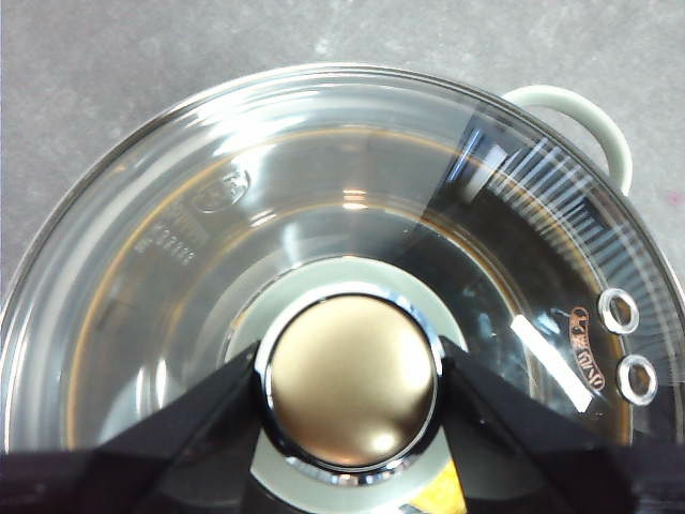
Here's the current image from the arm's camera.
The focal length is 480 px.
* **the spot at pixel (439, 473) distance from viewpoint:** 9 cm
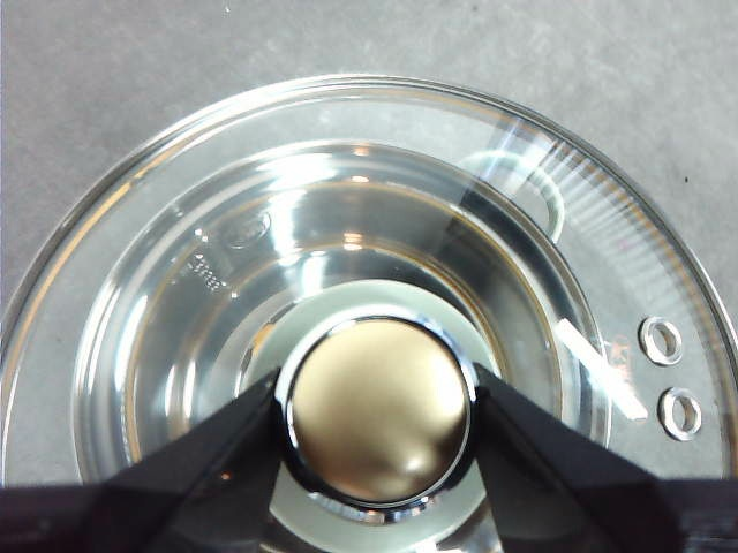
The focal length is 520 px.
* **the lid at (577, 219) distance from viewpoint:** 19 cm
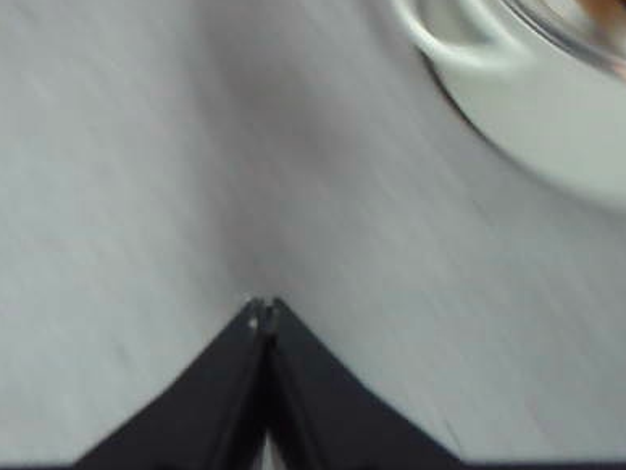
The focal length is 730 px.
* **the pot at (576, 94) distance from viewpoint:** 32 cm
